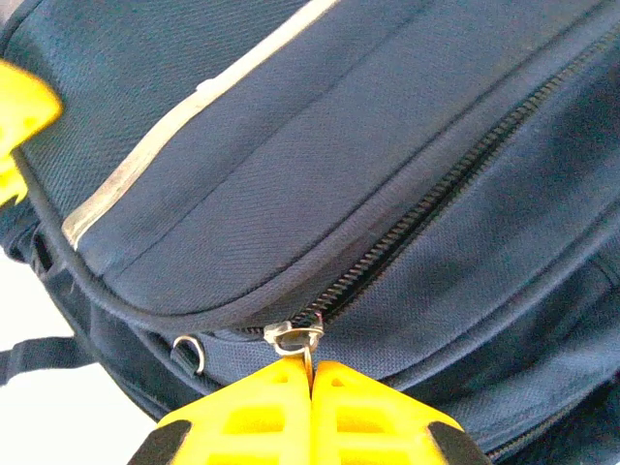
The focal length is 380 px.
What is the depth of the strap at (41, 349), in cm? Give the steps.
Actual size ~ 1.9 cm
Edge pixels: (39, 339), (46, 368)
Apparent size = sqrt((46 - 39)**2 + (368 - 339)**2) = 30 px
Distance from the camera = focal length * actual size / apparent size = 380 * 1.9 / 30 = 24.1 cm
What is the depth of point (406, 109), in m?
0.096
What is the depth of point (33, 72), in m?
0.137
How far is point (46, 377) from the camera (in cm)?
23.6
